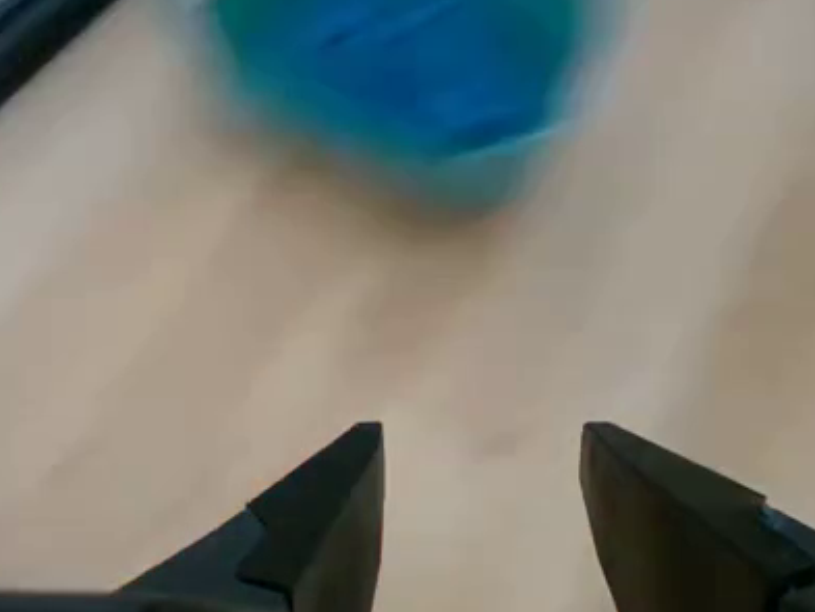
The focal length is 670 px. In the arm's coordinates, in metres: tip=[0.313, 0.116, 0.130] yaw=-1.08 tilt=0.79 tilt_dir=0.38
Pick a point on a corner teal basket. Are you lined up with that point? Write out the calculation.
Corner teal basket: pixel (405, 61)
Going straight down, the gripper lands at: (411, 565)
Offset right in the picture ≈ -0.008 m
Offset up in the picture ≈ 0.185 m
Picture right, in the arm's axes = (cos(yaw), sin(yaw)) = (cos(-1.08), sin(-1.08)) = (0.471, -0.882)
Picture up, in the arm's axes = (-sin(yaw), cos(yaw)) = (0.882, 0.471)
Move = offset right × picture right + offset up × picture up = -0.008 × (0.471, -0.882) + 0.185 × (0.882, 0.471) = (0.159, 0.094) m
Target = tip + move = (0.313, 0.116) + (0.159, 0.094) = (0.472, 0.210) m
Distance to move = √(0.159² + 0.094²) = 0.185 m
Lined up (within 0.02 m)? 0.185 ≥ 0.02, so no
